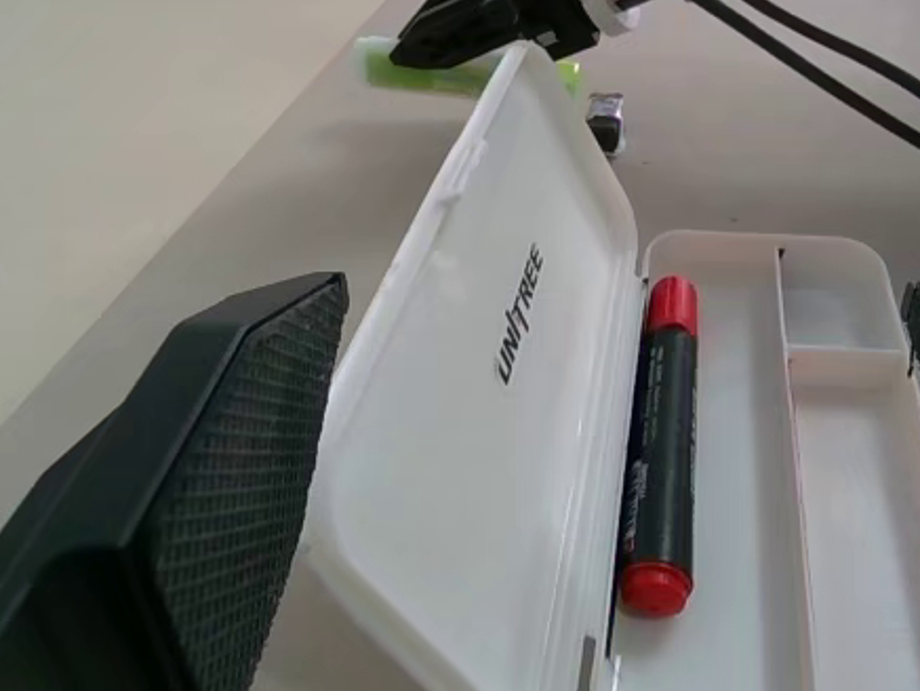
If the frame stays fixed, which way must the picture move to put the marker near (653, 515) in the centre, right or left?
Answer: left
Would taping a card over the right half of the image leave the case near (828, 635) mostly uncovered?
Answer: no
